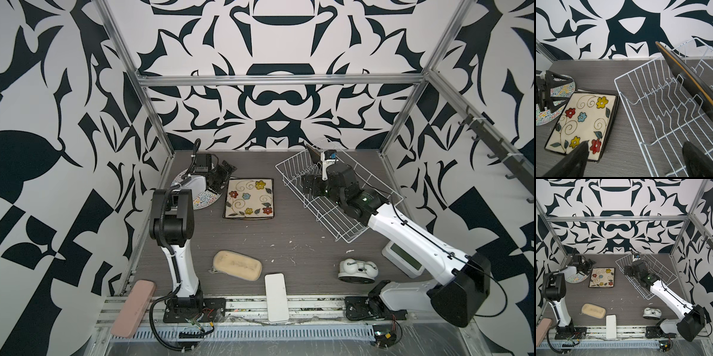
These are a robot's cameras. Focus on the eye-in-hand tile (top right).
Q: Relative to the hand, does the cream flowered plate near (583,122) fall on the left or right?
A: left
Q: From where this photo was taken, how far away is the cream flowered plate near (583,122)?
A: approx. 36.1 cm
